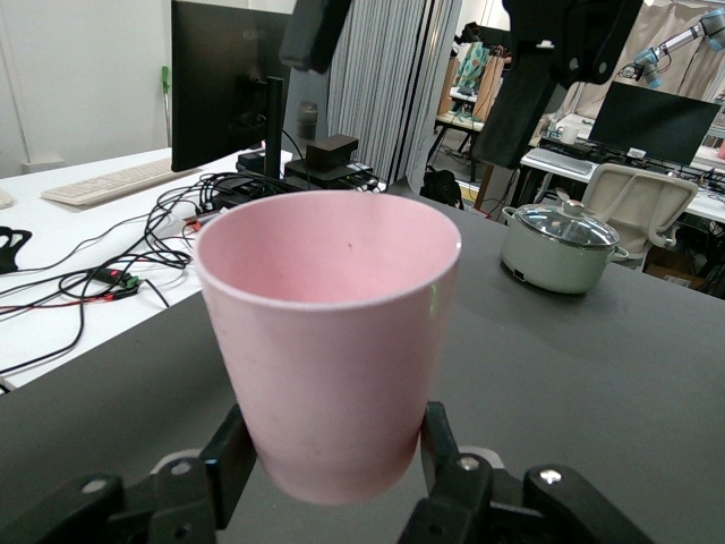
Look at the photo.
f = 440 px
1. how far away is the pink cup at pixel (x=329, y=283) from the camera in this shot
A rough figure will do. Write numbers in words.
One hundred sixty-one millimetres
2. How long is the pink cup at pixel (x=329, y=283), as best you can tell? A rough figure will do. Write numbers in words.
Ninety-eight millimetres
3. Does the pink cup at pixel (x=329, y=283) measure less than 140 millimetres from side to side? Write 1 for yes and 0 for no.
1
